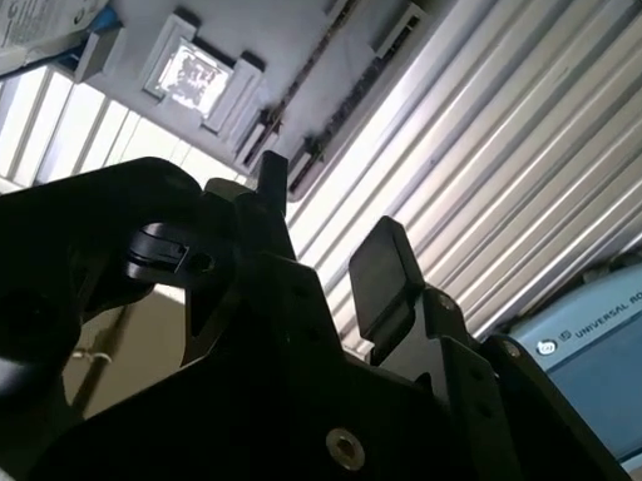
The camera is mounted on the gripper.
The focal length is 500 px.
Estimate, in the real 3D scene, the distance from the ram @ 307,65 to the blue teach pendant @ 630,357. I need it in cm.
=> Roughly 36.0 centimeters
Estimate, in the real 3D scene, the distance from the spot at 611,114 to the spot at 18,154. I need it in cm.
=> Roughly 42.3 centimeters
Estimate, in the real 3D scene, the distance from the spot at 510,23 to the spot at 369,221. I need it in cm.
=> Roughly 16.6 centimeters
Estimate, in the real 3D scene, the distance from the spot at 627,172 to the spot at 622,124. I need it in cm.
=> Roughly 3.9 centimeters
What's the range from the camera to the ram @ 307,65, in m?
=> Roughly 0.315 meters
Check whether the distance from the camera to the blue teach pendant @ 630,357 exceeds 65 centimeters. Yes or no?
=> No
